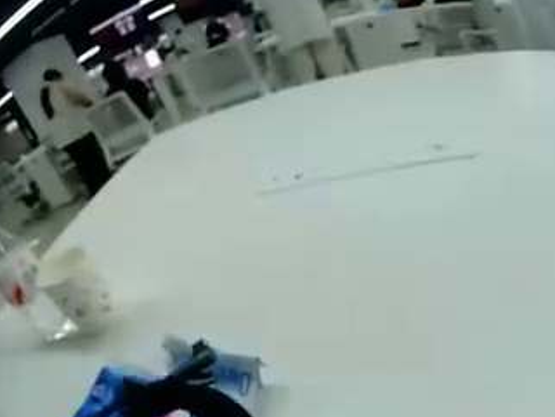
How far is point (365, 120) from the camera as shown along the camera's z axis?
61.6 centimetres

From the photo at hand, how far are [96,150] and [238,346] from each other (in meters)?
3.025

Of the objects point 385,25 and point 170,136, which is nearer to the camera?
point 170,136

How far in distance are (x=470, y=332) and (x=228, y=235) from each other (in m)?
0.291

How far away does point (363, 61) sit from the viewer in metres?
2.914

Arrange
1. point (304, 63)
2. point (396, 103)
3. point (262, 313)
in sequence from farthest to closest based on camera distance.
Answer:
point (304, 63) → point (396, 103) → point (262, 313)

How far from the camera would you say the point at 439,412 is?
0.597 feet

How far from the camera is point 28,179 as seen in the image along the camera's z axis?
3.551m

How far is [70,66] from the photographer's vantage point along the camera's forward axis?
153.57 inches

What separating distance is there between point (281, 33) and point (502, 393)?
2.748 meters

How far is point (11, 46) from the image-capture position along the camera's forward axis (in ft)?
11.738

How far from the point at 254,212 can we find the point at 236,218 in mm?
23

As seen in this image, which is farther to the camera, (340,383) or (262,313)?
(262,313)

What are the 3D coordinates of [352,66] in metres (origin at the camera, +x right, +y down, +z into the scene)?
(0.681, -1.213, 2.952)

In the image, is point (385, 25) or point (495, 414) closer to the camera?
point (495, 414)

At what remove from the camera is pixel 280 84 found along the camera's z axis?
9.189 ft

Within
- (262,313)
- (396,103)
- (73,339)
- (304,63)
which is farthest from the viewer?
(304,63)

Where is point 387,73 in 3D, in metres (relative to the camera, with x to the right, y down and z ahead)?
(0.286, -0.342, 0.857)

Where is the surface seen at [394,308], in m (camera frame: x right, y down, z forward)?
(0.092, 0.071, 0.264)

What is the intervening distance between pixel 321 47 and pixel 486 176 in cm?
260.5

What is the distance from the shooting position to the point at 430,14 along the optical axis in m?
2.772

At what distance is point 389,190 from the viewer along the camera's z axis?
0.409 metres

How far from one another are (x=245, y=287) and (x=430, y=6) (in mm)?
3354
